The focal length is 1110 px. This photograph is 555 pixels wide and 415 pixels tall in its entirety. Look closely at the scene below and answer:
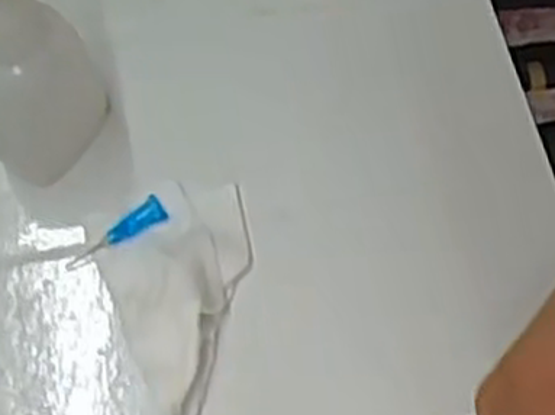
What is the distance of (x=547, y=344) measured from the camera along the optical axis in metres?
0.19

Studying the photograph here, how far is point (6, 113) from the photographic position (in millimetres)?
280

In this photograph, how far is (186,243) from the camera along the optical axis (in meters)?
0.29

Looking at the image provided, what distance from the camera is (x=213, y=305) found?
11.21 inches

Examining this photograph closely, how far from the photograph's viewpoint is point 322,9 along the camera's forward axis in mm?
333

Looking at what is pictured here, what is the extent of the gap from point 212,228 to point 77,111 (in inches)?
1.87

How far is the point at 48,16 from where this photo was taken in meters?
0.27

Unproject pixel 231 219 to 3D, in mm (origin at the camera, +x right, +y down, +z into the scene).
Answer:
(-13, 3, 299)

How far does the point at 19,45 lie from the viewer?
265 mm

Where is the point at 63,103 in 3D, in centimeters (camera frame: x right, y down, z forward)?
(-5.6, -2.7, 28.5)

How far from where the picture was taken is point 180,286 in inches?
10.99

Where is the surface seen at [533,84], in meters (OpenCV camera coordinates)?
(0.223, -0.107, 0.969)

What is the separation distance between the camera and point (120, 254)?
295 millimetres

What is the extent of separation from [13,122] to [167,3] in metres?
0.07
